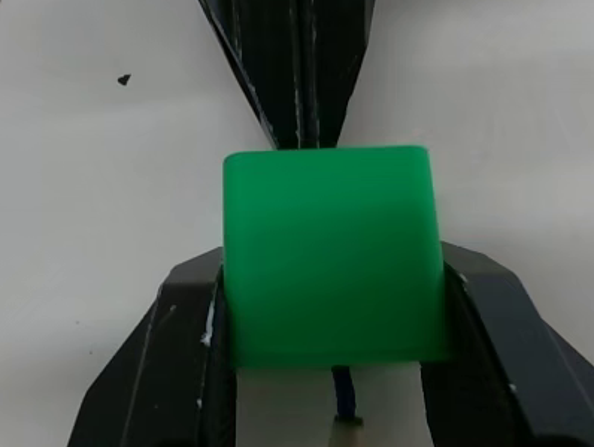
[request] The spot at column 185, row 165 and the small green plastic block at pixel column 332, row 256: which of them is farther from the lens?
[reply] The spot at column 185, row 165
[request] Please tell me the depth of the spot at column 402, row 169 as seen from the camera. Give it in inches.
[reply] 3.1 in
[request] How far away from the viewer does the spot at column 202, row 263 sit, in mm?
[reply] 84 mm
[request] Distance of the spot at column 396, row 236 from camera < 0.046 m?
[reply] No
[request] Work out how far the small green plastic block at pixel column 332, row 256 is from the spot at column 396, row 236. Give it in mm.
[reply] 9 mm
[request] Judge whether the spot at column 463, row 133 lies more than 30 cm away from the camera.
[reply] No
